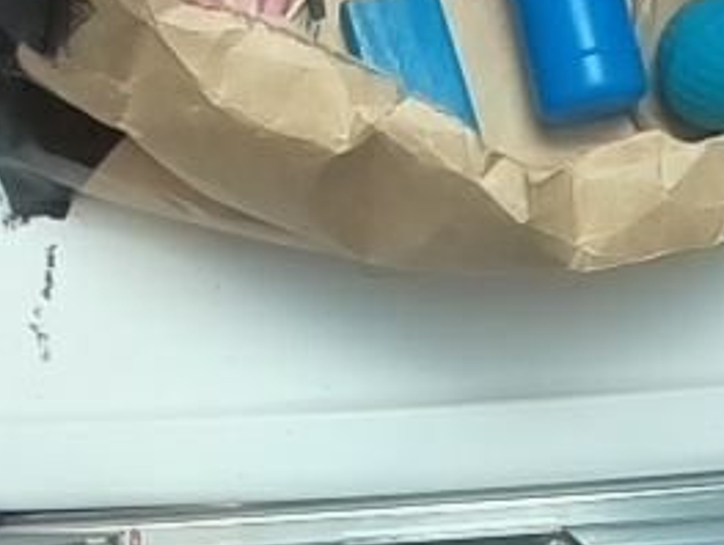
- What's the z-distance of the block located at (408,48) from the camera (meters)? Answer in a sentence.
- The z-distance from the camera to the block located at (408,48) is 0.267 m.
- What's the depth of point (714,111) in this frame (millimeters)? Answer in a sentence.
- Point (714,111) appears at a camera distance of 257 mm.
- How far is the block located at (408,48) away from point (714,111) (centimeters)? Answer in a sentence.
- The estimated distance from point (714,111) to the block located at (408,48) is 8.9 cm.
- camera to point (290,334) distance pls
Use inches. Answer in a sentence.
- From the viewpoint of this photo, point (290,334) is 10.9 in away.
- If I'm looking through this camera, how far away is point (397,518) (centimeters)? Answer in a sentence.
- The z-distance from the camera to point (397,518) is 27.4 cm.
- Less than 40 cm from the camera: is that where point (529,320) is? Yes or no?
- Yes.
